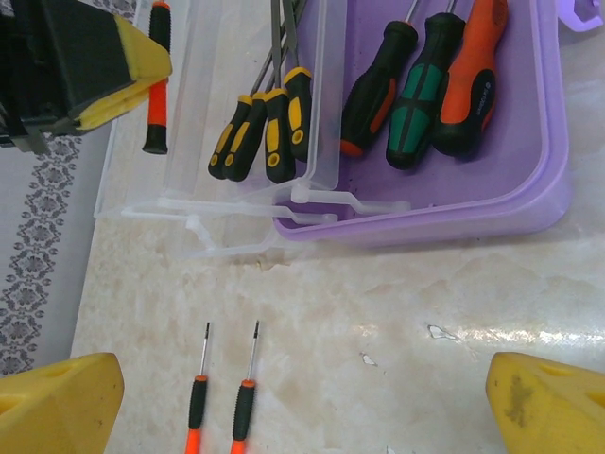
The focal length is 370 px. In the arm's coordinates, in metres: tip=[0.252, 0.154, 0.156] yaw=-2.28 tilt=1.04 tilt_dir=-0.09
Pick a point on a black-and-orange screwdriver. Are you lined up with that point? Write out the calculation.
Black-and-orange screwdriver: at (372, 95)
Spot straight below the gripper: (497, 363)
Offset right in the picture ≈ -0.043 m
Offset up in the picture ≈ 0.174 m
Picture right, in the arm's axes = (cos(yaw), sin(yaw)) = (cos(-2.28), sin(-2.28)) = (-0.651, -0.759)
Picture up, in the arm's axes = (-sin(yaw), cos(yaw)) = (0.759, -0.651)
Move = offset right · picture right + offset up · picture up = -0.043 · (-0.651, -0.759) + 0.174 · (0.759, -0.651) = (0.160, -0.081) m
Goal = tip + move = (0.252, 0.154) + (0.160, -0.081) = (0.412, 0.073) m
Length of the move = √(0.160² + (-0.081)²) = 0.179 m
Lined up (within 0.02 m)? 0.179 ≥ 0.02, so no
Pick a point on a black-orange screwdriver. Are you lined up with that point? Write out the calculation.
Black-orange screwdriver: at (469, 84)
Spot straight below the gripper: (497, 363)
Offset right in the picture ≈ 0.020 m, after correcting for the viewing angle (in raw pixels, the point is left of the landing spot)
Offset up in the picture ≈ 0.146 m
Picture right, in the arm's axes = (cos(yaw), sin(yaw)) = (cos(-2.28), sin(-2.28)) = (-0.651, -0.759)
Picture up, in the arm's axes = (-sin(yaw), cos(yaw)) = (0.759, -0.651)
Move = offset right · picture right + offset up · picture up = 0.020 · (-0.651, -0.759) + 0.146 · (0.759, -0.651) = (0.098, -0.110) m
Goal = tip + move = (0.252, 0.154) + (0.098, -0.110) = (0.350, 0.044) m
Length of the move = √(0.098² + (-0.110)²) = 0.147 m
Lined up (within 0.02 m)? 0.147 ≥ 0.02, so no
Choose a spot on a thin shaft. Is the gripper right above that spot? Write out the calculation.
Thin shaft: at (252, 354)
Spot straight below the gripper: (497, 363)
Offset right in the picture ≈ -0.194 m
Offset up in the picture ≈ 0.007 m
Picture right, in the arm's axes = (cos(yaw), sin(yaw)) = (cos(-2.28), sin(-2.28)) = (-0.651, -0.759)
Picture up, in the arm's axes = (-sin(yaw), cos(yaw)) = (0.759, -0.651)
Move = offset right · picture right + offset up · picture up = -0.194 · (-0.651, -0.759) + 0.007 · (0.759, -0.651) = (0.132, 0.143) m
Goal = tip + move = (0.252, 0.154) + (0.132, 0.143) = (0.384, 0.297) m
Length of the move = √(0.132² + 0.143²) = 0.195 m
Lined up (within 0.02 m)? 0.195 ≥ 0.02, so no
